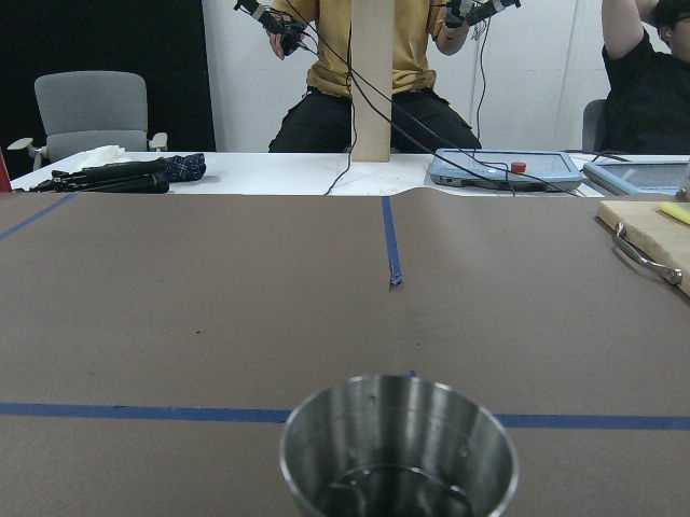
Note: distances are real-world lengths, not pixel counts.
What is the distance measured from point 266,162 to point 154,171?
31.6cm

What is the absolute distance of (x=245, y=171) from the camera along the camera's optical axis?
3.732 ft

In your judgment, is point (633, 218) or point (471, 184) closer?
point (633, 218)

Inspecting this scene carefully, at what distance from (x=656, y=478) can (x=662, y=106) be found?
152.0cm

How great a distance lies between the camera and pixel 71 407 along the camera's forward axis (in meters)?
0.284

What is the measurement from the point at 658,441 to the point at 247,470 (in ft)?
0.692

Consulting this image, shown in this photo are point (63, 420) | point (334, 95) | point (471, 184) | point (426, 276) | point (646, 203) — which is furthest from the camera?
point (334, 95)

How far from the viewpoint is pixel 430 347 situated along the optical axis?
1.106ft

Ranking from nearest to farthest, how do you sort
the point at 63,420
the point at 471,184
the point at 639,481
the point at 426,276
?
the point at 639,481, the point at 63,420, the point at 426,276, the point at 471,184

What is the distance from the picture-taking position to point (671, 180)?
3.149 ft

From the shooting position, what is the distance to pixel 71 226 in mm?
543

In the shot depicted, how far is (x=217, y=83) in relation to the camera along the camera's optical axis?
2.338m

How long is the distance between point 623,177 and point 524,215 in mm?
548

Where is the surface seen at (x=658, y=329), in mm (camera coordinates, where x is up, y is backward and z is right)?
(-48, -357, 223)

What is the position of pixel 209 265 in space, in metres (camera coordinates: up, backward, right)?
(-0.004, -0.453, -0.123)

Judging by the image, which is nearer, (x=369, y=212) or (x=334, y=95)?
(x=369, y=212)

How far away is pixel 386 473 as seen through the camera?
234mm

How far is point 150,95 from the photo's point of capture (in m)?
2.205

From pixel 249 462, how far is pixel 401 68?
1.479 m

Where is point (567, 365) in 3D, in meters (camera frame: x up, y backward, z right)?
(-0.066, -0.318, 0.141)

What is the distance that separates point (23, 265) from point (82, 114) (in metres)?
1.966

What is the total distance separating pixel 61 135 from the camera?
6.942 feet
